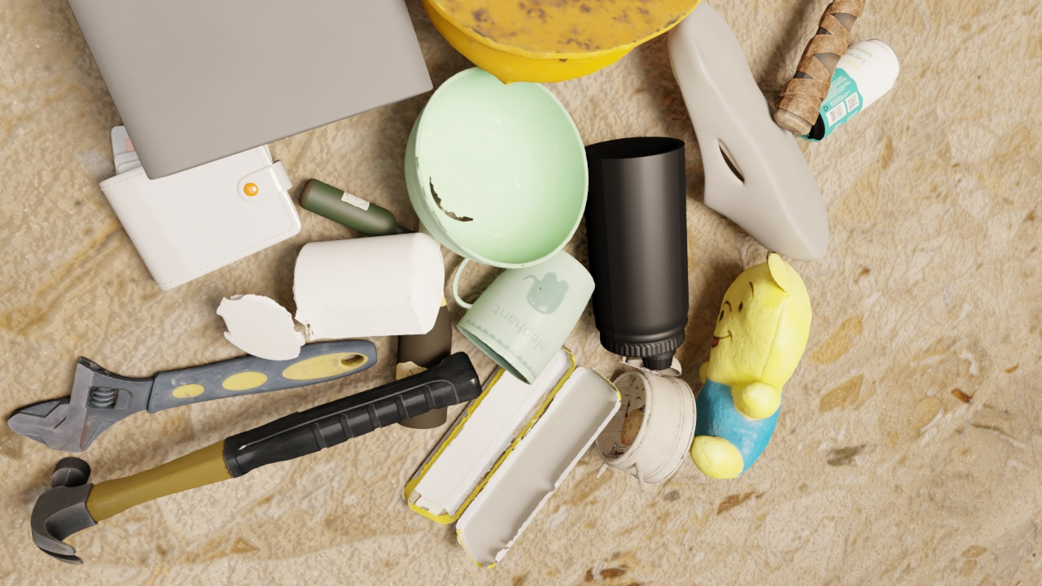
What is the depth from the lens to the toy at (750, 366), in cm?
70.5
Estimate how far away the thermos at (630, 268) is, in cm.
65.6
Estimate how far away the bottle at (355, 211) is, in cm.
58.4
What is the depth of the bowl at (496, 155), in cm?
57.7
